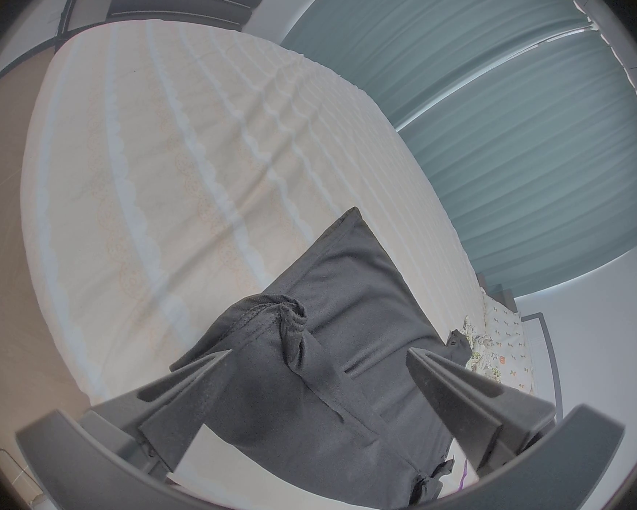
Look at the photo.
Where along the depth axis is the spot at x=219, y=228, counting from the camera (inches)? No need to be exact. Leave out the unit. 6
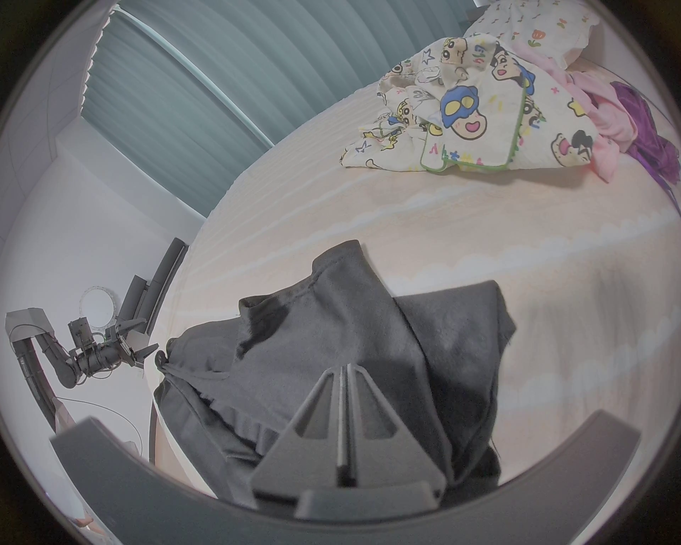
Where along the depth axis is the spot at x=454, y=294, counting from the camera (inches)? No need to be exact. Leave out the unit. 4
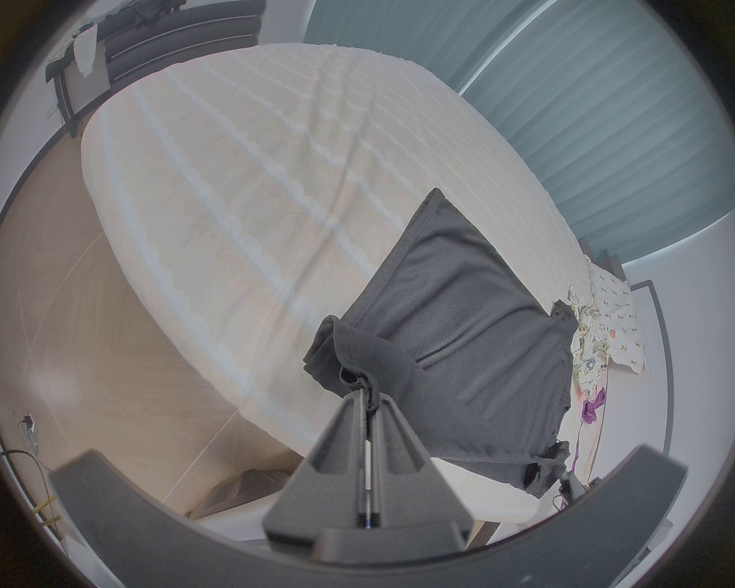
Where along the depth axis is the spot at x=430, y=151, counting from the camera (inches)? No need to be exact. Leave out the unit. 13
